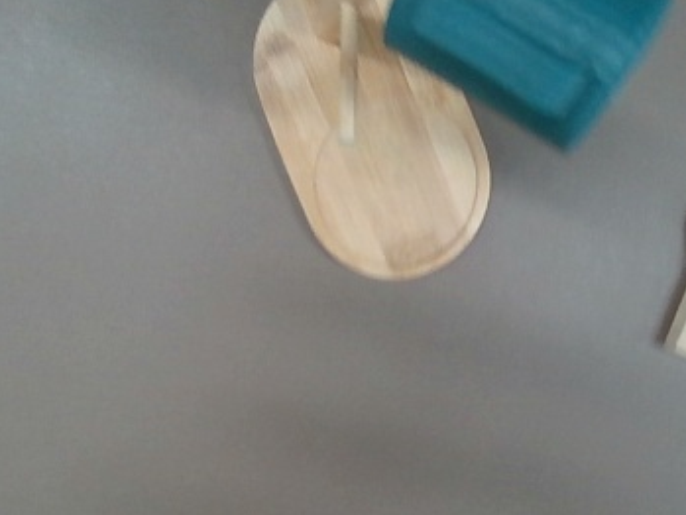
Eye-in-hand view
In this image, the depth of the spot at pixel (659, 303) is roughly 60.1 cm.
In this image, the depth of the spot at pixel (480, 299) is roughly 57.8 cm.
In this image, the depth of the spot at pixel (376, 73) is roughly 54.2 cm.
In this image, the depth of the spot at pixel (651, 87) is roughly 58.3 cm.
In this image, the depth of the spot at pixel (421, 16) is roughly 31.0 cm.
In this image, the depth of the spot at pixel (59, 295) is roughly 53.1 cm.
The distance from the camera to the spot at pixel (289, 199) comes out to 55.0 cm.
